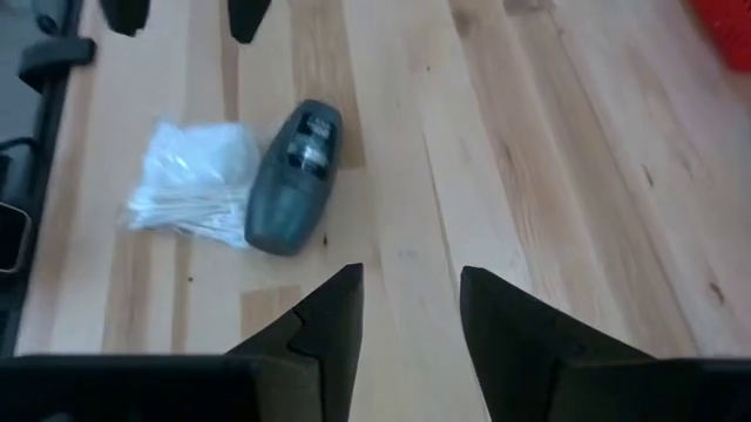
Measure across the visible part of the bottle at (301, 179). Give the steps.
Physical size ≈ 4.4 cm
Edge pixels: (259, 164), (331, 190)
Size in the image = √((331 - 259)² + (190 - 164)²) = 77 px
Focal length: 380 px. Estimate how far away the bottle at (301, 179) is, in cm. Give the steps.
Depth = focal length × physical size / size in the image = 380 × 4.4 / 77 = 21.7 cm
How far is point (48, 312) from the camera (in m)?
0.24
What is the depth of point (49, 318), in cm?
23.7
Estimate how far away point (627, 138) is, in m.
0.26
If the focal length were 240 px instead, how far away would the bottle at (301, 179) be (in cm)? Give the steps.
Depth = focal length × physical size / size in the image = 240 × 4.4 / 77 = 13.7 cm
